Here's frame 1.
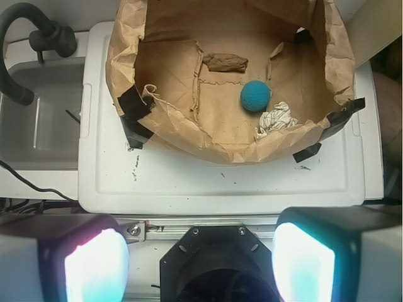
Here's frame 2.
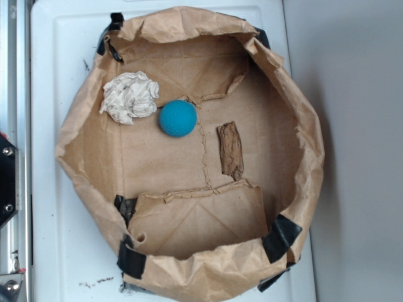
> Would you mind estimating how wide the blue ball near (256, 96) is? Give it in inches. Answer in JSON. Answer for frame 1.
{"result_in": 1.5}
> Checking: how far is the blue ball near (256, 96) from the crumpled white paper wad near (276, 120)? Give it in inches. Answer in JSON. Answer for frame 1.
{"result_in": 1.6}
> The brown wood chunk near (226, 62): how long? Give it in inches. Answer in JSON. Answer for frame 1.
{"result_in": 2.5}
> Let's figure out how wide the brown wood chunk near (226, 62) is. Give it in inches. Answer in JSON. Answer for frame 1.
{"result_in": 0.9}
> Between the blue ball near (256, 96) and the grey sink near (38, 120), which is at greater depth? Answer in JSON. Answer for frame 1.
{"result": "grey sink"}
